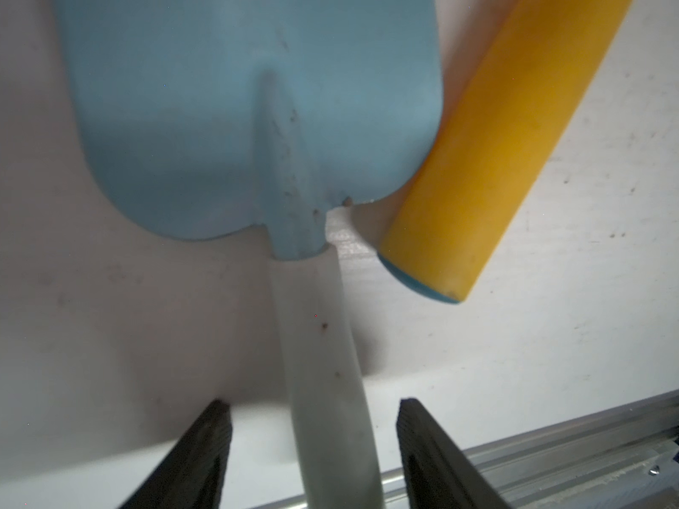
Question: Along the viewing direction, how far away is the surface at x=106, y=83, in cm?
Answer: Roughly 5.1 cm.

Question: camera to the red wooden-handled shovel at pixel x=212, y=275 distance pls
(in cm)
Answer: No red wooden-handled shovel in this image.

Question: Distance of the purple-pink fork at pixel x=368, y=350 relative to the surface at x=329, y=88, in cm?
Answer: Not in frame.

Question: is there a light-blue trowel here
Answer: Yes.

